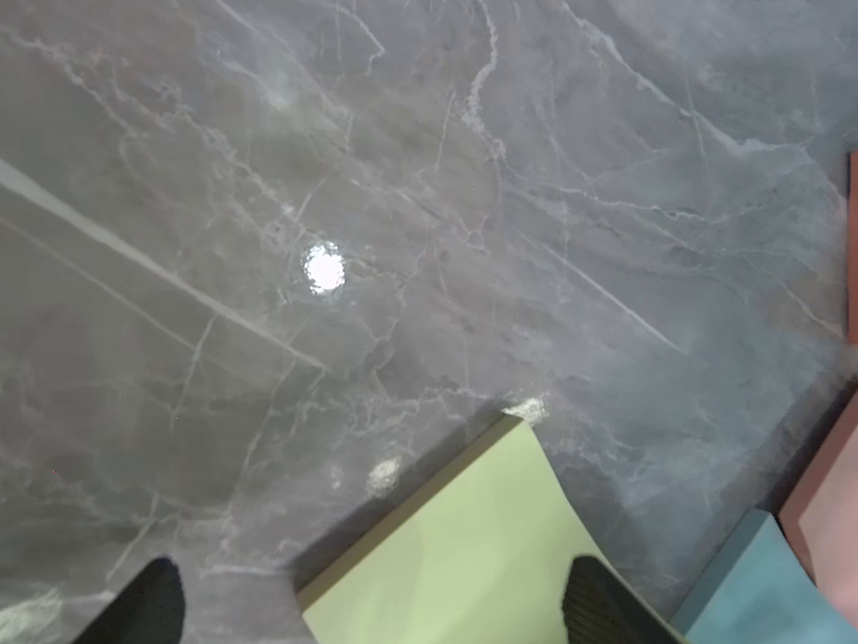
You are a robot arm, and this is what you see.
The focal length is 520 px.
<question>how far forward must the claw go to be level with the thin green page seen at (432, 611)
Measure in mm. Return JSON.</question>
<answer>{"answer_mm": 26}</answer>
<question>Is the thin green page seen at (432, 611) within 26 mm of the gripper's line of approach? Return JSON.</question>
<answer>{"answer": false}</answer>
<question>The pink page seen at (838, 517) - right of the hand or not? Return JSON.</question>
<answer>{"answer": true}</answer>
